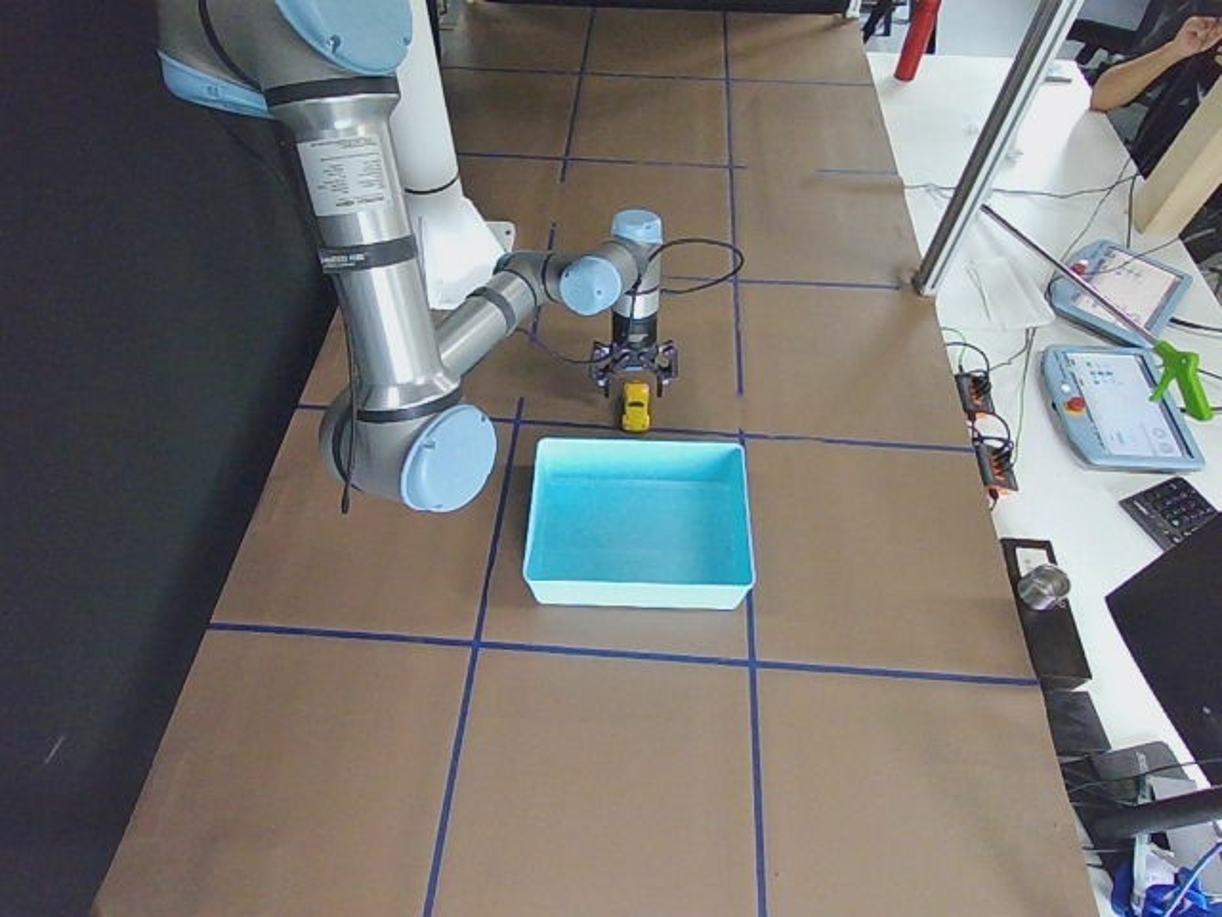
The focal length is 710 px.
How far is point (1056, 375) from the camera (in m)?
1.421
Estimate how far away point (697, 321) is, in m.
1.402
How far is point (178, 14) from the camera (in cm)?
62.2
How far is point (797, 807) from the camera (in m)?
0.901
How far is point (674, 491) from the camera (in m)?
1.167
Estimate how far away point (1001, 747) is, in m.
0.942
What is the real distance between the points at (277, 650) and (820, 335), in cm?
109.0
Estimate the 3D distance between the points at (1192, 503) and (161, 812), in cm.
169.1
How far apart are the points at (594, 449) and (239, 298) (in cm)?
67.3
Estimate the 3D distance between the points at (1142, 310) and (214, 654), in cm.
185.5
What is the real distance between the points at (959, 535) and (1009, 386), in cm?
48.5
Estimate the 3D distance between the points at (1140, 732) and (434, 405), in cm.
112.7
